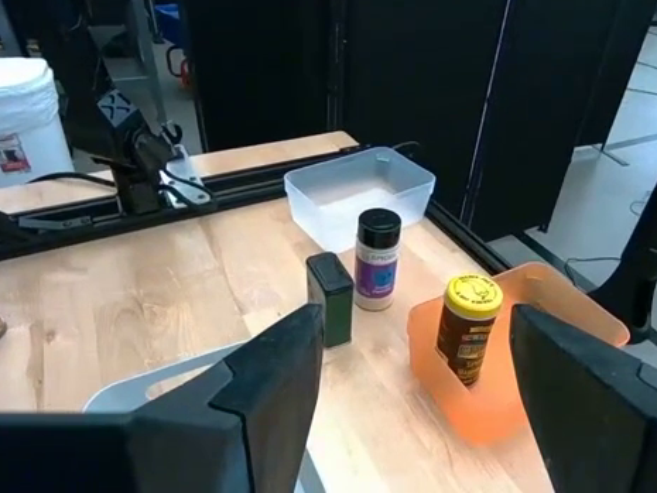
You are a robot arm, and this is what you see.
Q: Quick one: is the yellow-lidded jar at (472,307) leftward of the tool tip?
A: no
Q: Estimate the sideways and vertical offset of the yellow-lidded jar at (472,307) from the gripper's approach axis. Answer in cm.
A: Move the gripper 7.2 centimeters right and 13.0 centimeters down.
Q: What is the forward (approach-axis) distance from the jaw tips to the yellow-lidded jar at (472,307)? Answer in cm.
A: Still 24.1 centimeters.
